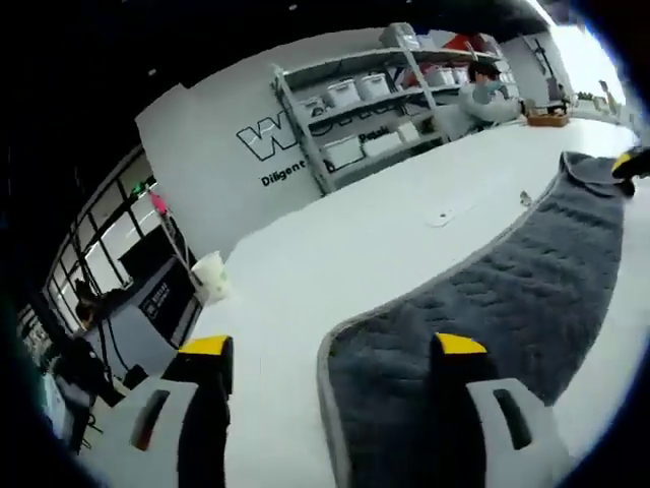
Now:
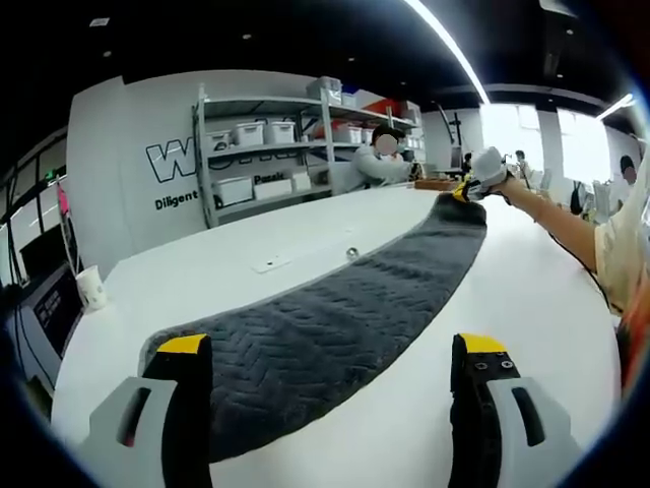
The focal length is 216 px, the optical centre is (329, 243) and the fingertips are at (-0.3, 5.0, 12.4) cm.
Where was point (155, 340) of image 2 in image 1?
[340, 335]
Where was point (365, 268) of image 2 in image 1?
[552, 214]
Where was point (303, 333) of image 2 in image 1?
[535, 296]
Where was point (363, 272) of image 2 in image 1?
[553, 219]
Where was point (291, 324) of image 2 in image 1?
[518, 285]
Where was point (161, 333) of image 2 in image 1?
[348, 325]
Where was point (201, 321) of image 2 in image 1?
[405, 298]
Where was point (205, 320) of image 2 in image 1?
[410, 295]
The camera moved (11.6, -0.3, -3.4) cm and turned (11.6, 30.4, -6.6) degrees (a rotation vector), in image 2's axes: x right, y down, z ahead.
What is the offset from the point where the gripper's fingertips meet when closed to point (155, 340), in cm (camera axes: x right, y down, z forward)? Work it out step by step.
Same point in image 1: (340, 335)
Lens distortion: too large to triangulate
Depth by eye ~ 17.0 cm
Right of the camera ~ -20.2 cm
Down from the camera ~ 11.3 cm
From the fingertips = (right, down, depth) - fingertips = (-20.2, 11.3, 17.0) - (-0.3, 5.0, 12.4) = (-19.9, 6.3, 4.6) cm
Between the fingers? no
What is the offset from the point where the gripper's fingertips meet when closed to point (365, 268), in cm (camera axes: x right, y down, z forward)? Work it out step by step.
Same point in image 1: (552, 214)
Lens distortion: too large to triangulate
Depth by eye ~ 32.8 cm
Right of the camera ~ 5.6 cm
Down from the camera ~ 3.9 cm
From the fingertips = (right, down, depth) - fingertips = (5.6, 3.9, 32.8) - (-0.3, 5.0, 12.4) = (5.9, -1.1, 20.4) cm
Between the fingers? no
